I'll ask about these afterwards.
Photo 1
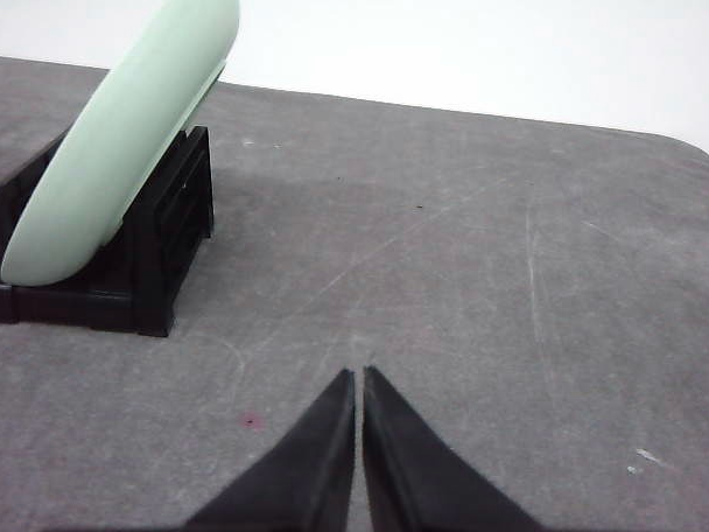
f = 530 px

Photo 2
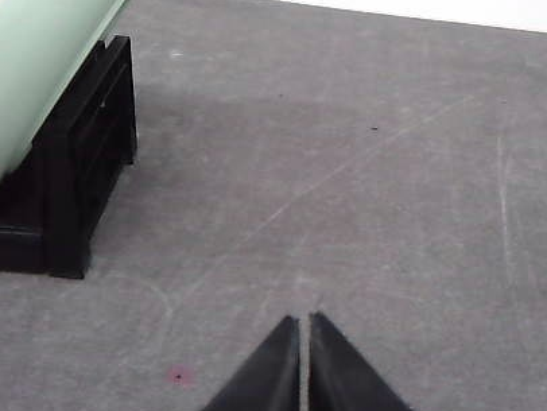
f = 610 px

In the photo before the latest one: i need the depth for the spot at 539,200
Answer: 48.8 centimeters
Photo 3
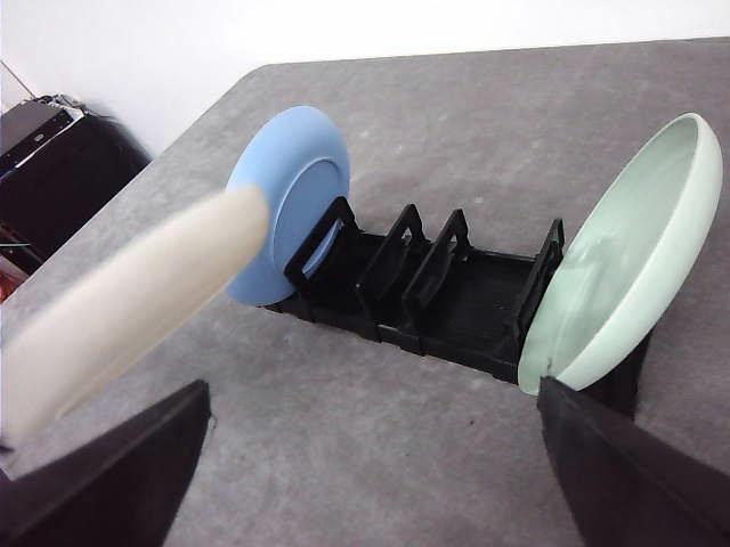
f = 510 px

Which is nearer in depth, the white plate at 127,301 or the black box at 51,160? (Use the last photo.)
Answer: The white plate
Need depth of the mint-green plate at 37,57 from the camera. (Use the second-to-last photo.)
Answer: 21.3 centimeters
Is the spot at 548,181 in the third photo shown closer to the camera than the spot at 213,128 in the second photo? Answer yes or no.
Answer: No
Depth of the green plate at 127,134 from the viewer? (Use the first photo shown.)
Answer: 20.8 centimeters
